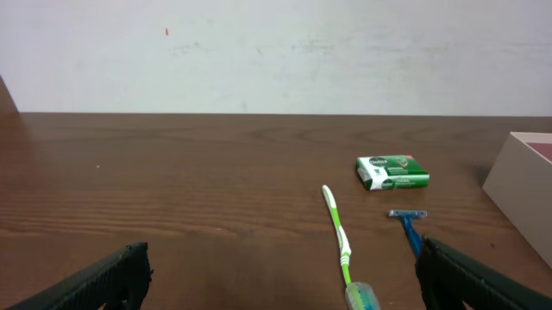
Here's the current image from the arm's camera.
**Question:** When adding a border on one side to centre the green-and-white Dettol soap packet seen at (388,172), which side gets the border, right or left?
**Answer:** Right

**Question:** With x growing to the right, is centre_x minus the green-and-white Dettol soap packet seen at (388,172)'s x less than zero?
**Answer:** Yes

